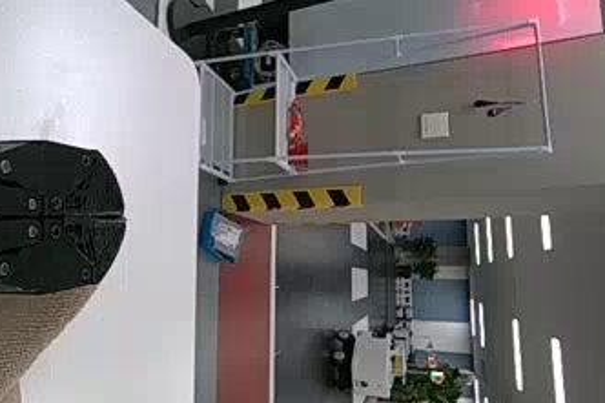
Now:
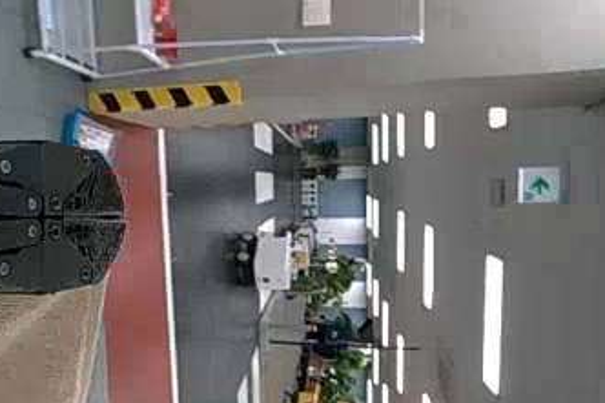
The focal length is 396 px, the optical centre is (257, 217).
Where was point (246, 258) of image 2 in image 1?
[343, 357]
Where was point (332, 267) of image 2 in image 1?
[437, 376]
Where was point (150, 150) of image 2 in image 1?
[265, 245]
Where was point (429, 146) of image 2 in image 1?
[546, 248]
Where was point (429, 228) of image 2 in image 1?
[556, 342]
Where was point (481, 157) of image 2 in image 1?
out of view
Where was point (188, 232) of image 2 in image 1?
[291, 326]
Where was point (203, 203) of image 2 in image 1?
[304, 297]
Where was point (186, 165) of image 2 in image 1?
[292, 259]
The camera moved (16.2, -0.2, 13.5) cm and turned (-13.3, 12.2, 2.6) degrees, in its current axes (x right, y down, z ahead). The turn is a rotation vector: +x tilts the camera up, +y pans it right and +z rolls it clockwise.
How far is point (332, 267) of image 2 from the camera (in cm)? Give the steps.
Match in image 1: (437, 376)
Lens distortion: small
With the camera's turn undone = (437, 376) rotated by (13.3, -12.2, -2.6) degrees = (340, 264)
Shift in x = 340 - 332 = 8 px, too small to triangulate
Estimated depth ≈ 892.6 cm
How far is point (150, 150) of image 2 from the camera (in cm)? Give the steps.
Match in image 1: (265, 245)
Lens distortion: small
With the camera's turn undone = (265, 245) rotated by (13.3, -12.2, -2.6) degrees = (178, 153)
Shift in x = 178 - 150 = 28 px
Pixels from centre = 178 - 257 = -79 px
Depth = (focal length × move right - pixels from centre × move ahead) / shift = (396 × 16.2 - (-79) × 13.5) / 28 = (6415.2 - (-1066.5)) / 28 = 7481.7 / 28 = 267.2 cm
